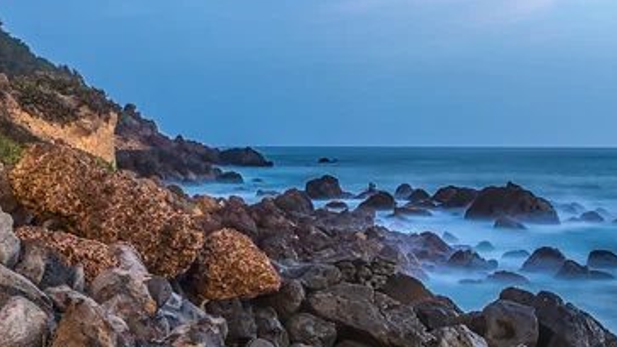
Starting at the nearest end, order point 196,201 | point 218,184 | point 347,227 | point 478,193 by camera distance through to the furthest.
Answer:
point 196,201
point 347,227
point 478,193
point 218,184

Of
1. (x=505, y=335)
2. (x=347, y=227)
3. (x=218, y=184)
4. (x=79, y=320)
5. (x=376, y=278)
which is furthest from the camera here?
(x=218, y=184)

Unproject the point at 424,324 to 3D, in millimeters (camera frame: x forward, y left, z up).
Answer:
(9516, -1411, -1838)

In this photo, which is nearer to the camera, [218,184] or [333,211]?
[333,211]

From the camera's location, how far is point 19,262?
5.60 m

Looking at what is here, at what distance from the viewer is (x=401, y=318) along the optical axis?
854 cm

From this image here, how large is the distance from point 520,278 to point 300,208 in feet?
38.0

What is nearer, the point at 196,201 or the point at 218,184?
the point at 196,201

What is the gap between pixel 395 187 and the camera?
53101mm

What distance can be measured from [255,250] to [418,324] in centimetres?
198

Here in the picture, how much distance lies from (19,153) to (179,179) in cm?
3069

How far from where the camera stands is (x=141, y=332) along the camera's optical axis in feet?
17.8

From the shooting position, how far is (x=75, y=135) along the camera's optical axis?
75.4 feet

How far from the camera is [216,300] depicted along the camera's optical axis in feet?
26.1

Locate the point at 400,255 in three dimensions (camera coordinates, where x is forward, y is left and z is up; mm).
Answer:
(20776, -2457, -2208)

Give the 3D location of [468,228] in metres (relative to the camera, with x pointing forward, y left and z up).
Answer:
(31.62, -6.50, -2.24)

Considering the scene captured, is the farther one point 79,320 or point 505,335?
point 505,335

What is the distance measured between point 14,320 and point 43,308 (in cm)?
47

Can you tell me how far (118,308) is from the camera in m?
5.66

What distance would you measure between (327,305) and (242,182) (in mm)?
41696

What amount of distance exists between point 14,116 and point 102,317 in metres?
19.3

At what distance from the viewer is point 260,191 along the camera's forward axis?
140ft

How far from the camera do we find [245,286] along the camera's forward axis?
8.03m
